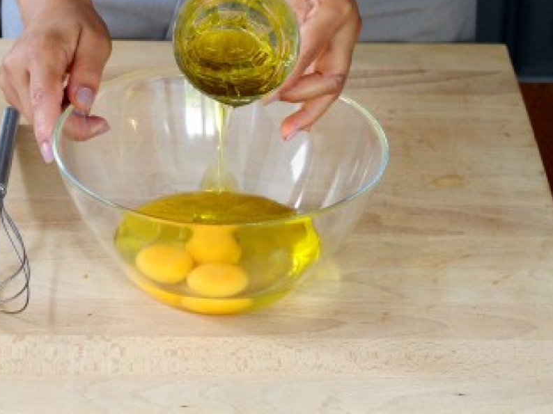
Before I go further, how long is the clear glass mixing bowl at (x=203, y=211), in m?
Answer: About 0.2 m.
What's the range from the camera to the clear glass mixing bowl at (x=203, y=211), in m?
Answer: About 1.6 m.
